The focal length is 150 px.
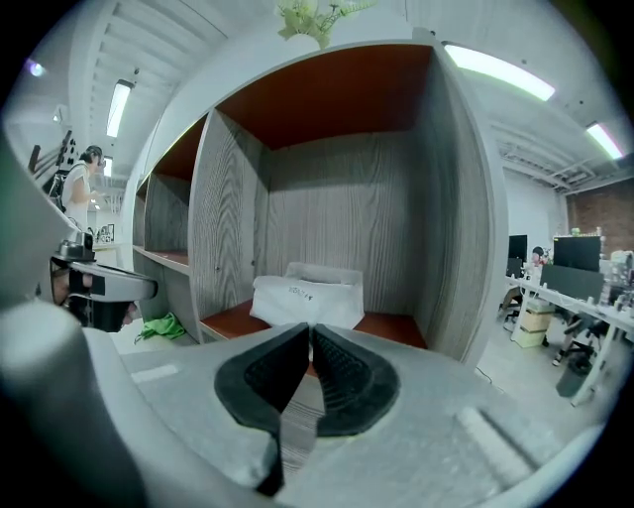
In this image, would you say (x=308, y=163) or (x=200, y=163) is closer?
(x=200, y=163)

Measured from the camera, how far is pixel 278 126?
17.7cm

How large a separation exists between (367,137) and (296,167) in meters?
0.118

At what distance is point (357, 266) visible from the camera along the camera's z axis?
20.1cm

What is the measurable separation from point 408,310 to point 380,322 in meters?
0.046

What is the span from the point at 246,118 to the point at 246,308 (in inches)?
10.40

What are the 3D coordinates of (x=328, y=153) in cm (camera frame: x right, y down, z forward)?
(2.0, -15.1, 20.5)

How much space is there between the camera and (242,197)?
198mm

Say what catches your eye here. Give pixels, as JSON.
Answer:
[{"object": "pack", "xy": [307, 295]}]

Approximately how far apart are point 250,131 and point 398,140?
0.719 ft

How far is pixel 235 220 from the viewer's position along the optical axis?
191 millimetres

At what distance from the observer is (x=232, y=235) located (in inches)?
7.41

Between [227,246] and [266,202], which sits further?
[266,202]

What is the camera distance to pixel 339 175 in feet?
0.662

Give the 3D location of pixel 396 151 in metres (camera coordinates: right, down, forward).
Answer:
(0.112, -0.139, 0.168)

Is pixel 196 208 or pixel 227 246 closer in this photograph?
pixel 196 208

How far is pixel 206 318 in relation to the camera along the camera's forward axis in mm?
149

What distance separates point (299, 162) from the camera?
8.78 inches
